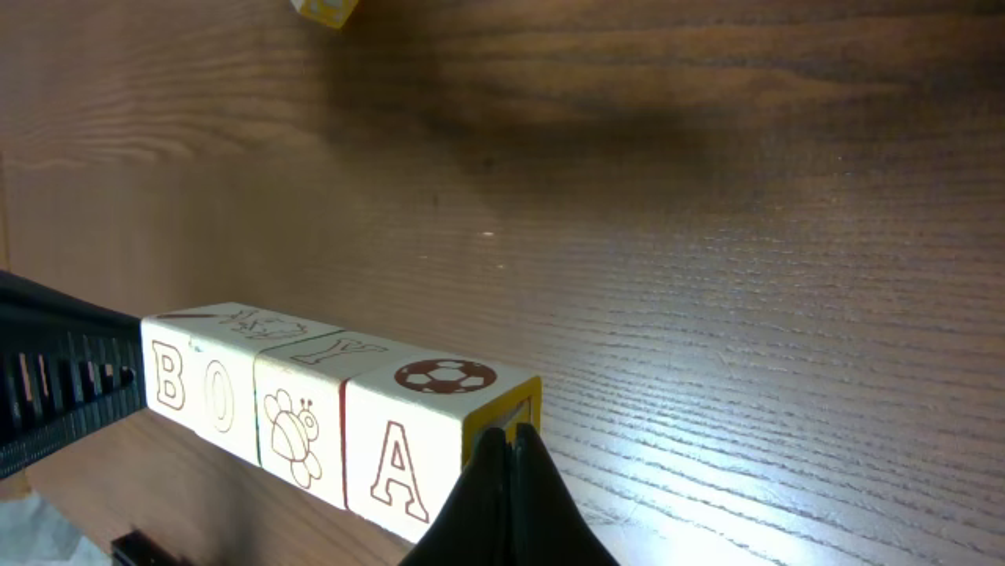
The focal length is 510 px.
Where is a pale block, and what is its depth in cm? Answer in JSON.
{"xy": [204, 343], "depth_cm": 13.4}
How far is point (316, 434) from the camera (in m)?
0.112
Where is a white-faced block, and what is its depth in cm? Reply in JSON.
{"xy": [424, 403], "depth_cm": 9.8}
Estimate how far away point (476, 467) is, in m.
0.077
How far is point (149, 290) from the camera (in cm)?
46.6
